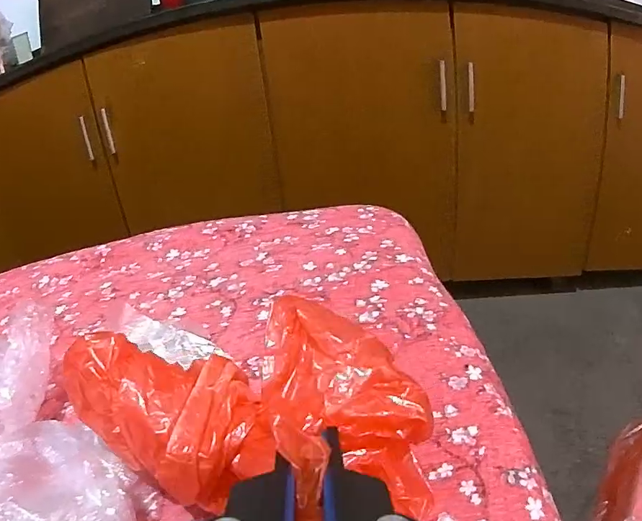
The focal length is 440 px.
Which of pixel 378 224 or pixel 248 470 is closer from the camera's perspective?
pixel 248 470

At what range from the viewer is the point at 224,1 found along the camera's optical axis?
747 mm

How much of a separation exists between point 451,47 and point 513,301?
648 mm

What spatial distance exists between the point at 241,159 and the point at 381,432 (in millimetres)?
861

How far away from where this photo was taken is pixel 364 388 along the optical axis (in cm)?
12.8

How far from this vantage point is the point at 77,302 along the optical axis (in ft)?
1.02

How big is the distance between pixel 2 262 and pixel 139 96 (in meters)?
0.65

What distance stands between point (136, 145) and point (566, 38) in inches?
37.59

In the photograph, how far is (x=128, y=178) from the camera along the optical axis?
92.9 centimetres

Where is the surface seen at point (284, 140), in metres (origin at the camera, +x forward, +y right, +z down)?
(0.899, -0.073, -0.251)

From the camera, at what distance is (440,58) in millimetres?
809

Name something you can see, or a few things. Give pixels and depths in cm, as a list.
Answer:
- orange bag [248, 401]: 12.9 cm

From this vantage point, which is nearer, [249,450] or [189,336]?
[249,450]

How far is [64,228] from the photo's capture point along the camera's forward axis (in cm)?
98.5

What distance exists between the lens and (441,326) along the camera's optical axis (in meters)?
0.24

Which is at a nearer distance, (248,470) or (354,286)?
(248,470)

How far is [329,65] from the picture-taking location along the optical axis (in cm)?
82.4

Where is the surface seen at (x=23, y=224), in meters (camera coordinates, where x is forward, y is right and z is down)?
(0.977, -0.775, -0.126)
